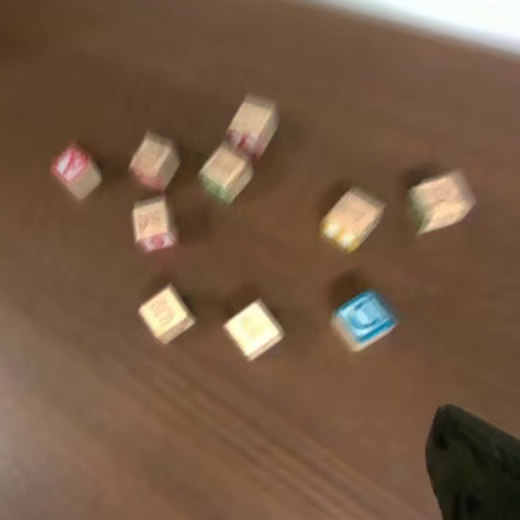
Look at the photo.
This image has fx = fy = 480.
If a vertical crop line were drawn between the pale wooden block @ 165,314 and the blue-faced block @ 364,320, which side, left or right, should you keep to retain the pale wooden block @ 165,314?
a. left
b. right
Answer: a.
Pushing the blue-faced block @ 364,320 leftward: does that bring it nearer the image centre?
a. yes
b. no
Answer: a.
